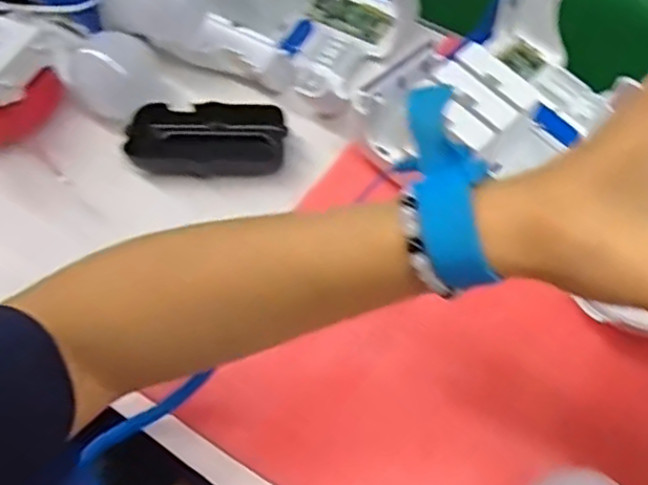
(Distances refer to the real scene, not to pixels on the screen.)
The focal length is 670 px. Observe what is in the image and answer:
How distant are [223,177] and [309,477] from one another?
22.9 centimetres

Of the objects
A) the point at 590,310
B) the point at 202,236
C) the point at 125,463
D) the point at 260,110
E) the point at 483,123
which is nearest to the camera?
the point at 202,236

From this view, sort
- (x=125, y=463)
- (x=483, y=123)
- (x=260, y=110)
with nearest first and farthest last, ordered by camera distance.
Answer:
(x=483, y=123), (x=260, y=110), (x=125, y=463)

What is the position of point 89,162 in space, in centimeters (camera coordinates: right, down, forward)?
(-17.8, -6.1, 56.1)

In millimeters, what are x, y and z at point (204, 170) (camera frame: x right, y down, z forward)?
(-82, -50, 499)

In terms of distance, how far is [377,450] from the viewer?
1.236 ft

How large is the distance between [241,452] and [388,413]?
0.086 m

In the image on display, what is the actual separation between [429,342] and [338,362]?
2.25 inches

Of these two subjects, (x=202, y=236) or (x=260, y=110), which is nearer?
(x=202, y=236)

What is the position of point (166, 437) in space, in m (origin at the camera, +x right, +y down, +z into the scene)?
(-0.087, 0.112, 0.395)

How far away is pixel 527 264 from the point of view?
0.683 feet

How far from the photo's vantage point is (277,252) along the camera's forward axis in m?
0.260

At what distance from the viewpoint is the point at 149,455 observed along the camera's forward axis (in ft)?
1.996

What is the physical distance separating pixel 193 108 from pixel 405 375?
0.840ft

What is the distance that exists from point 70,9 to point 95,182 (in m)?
0.133

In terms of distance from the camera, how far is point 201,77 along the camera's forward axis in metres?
0.558

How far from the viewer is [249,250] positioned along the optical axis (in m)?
0.262

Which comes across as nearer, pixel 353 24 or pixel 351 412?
pixel 351 412

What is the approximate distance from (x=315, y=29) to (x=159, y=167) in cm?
16.9

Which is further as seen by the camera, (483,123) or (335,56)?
(335,56)

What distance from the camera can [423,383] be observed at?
0.390 meters

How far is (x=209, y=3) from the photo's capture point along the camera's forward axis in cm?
56.5

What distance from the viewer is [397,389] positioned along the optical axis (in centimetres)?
39.4
